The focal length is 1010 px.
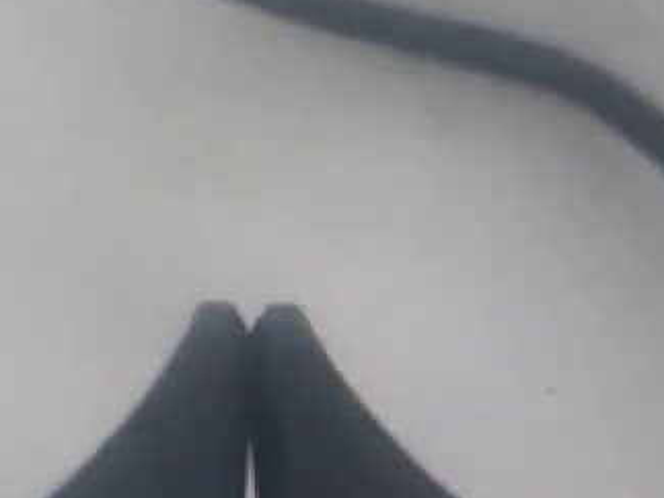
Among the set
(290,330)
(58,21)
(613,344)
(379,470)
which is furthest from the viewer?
(613,344)

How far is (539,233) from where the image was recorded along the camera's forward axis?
6.81 inches

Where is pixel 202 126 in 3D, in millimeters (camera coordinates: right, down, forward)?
(-21, -20, 161)

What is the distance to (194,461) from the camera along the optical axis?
0.08m

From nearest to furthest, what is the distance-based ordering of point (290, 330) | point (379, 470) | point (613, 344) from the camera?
point (379, 470) → point (290, 330) → point (613, 344)

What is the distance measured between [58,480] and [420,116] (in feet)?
0.29

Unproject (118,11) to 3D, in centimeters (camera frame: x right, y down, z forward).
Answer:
(-3.3, -3.7, 15.4)

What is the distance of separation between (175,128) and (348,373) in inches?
2.03

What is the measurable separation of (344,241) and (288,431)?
8.3 cm

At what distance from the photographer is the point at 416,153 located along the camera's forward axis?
0.17m

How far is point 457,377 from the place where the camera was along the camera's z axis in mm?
179

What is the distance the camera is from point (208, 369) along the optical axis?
3.89 inches

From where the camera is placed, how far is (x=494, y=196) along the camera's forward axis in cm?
17.0

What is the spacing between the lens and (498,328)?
0.18 metres

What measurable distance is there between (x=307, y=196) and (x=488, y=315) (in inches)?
1.47

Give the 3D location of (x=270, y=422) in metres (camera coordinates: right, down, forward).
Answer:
(-0.005, 0.015, 0.091)

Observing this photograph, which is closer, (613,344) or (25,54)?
(25,54)

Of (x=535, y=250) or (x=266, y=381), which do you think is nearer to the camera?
(x=266, y=381)

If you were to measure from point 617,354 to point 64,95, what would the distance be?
0.10 meters

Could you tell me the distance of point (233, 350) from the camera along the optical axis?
0.339ft

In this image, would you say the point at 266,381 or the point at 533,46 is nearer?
the point at 266,381

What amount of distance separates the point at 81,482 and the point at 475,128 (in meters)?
0.10

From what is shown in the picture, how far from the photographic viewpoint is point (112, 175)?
16.2 cm
